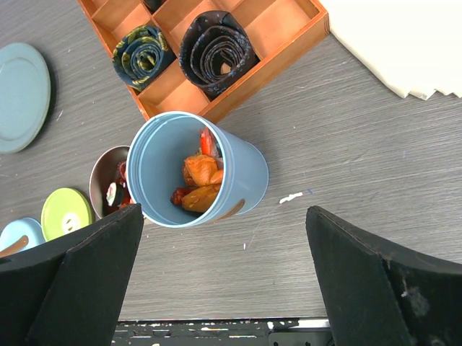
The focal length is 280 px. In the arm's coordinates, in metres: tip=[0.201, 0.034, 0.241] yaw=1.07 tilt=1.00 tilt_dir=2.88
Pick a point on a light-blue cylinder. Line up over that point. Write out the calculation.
Light-blue cylinder: pixel (169, 138)
Spot straight below the gripper: (290, 203)
Error right in the image ≈ -0.110 m
Error up in the image ≈ 0.071 m
Image right, in the arm's axes = (cos(yaw), sin(yaw)) = (cos(1.07), sin(1.07)) = (0.480, 0.877)
Image up, in the arm's axes = (-sin(yaw), cos(yaw)) = (-0.877, 0.480)
Move = error right × image right + error up × image up = -0.110 × (0.480, 0.877) + 0.071 × (-0.877, 0.480) = (-0.115, -0.062) m
Target = tip + move = (0.201, 0.034) + (-0.115, -0.062) = (0.086, -0.028) m
Distance to move = √((-0.115)² + (-0.062)²) = 0.131 m
Lined up before the move (within 0.02 m)? 0.131 ≥ 0.02, so no
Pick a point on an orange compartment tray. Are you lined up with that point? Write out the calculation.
Orange compartment tray: pixel (283, 28)
Spot straight below the gripper: (290, 203)
Error right in the image ≈ -0.002 m
Error up in the image ≈ 0.235 m
Image right, in the arm's axes = (cos(yaw), sin(yaw)) = (cos(1.07), sin(1.07)) = (0.480, 0.877)
Image up, in the arm's axes = (-sin(yaw), cos(yaw)) = (-0.877, 0.480)
Move = error right × image right + error up × image up = -0.002 × (0.480, 0.877) + 0.235 × (-0.877, 0.480) = (-0.207, 0.111) m
Target = tip + move = (0.201, 0.034) + (-0.207, 0.111) = (-0.006, 0.145) m
Distance to move = √((-0.207)² + 0.111²) = 0.235 m
Lined up (within 0.02 m)? 0.235 ≥ 0.02, so no
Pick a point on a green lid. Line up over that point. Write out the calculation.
Green lid: pixel (66, 212)
Spot straight below the gripper: (290, 203)
Error right in the image ≈ -0.385 m
Error up in the image ≈ -0.016 m
Image right, in the arm's axes = (cos(yaw), sin(yaw)) = (cos(1.07), sin(1.07)) = (0.480, 0.877)
Image up, in the arm's axes = (-sin(yaw), cos(yaw)) = (-0.877, 0.480)
Move = error right × image right + error up × image up = -0.385 × (0.480, 0.877) + (-0.016) × (-0.877, 0.480) = (-0.171, -0.345) m
Target = tip + move = (0.201, 0.034) + (-0.171, -0.345) = (0.030, -0.311) m
Distance to move = √((-0.171)² + (-0.345)²) = 0.385 m
Lined up before the move (within 0.02 m)? 0.385 ≥ 0.02, so no
